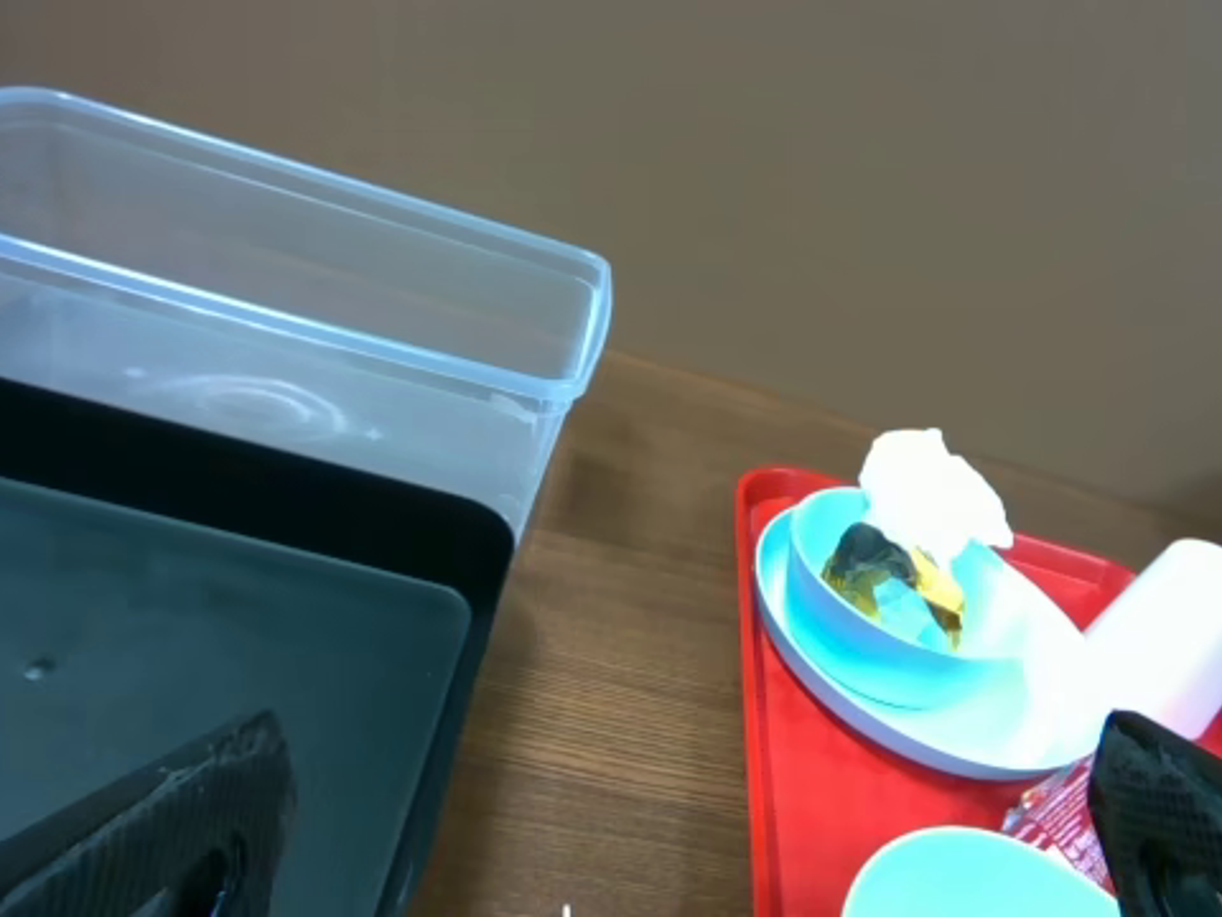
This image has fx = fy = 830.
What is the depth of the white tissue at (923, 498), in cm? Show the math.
Physical size ≈ 6.7 cm
Endpoints: (874, 444), (965, 544)
Apparent size = √((965 − 874)² + (544 − 444)²) = 135 px
Distance = focal length × physical size ÷ apparent size = 830 × 6.7 ÷ 135 = 41.2 cm
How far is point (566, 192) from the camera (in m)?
0.56
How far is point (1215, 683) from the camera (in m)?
0.41
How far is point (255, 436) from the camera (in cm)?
33.2
